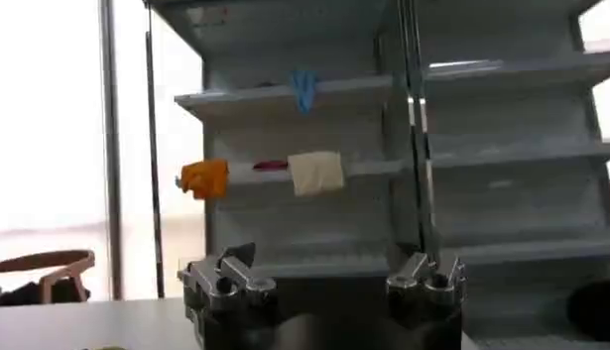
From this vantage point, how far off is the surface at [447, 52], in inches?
Depth: 62.7 inches.

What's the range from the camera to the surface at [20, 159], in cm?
208.4 centimeters.

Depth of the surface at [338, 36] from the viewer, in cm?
Roughly 162.5 centimeters.

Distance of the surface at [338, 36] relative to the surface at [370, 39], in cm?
I'd say 16.1 centimeters.

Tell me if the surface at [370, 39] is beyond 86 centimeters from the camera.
yep

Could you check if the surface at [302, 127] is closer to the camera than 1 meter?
nope

